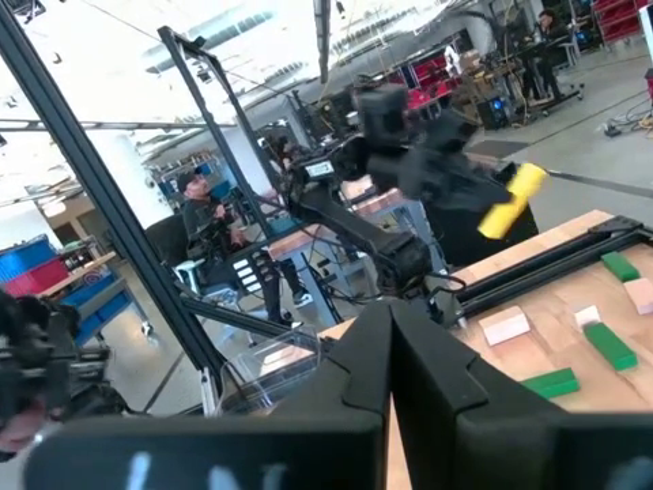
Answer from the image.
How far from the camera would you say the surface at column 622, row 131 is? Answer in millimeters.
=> It's 3800 mm away.
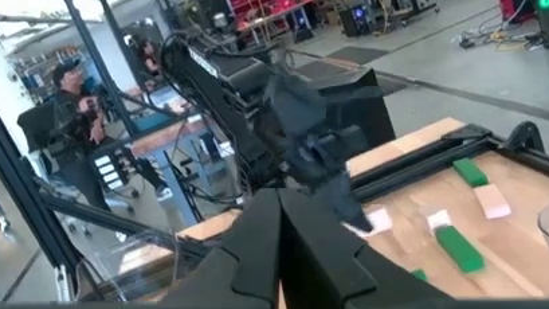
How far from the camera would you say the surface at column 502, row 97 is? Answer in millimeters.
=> It's 2967 mm away.
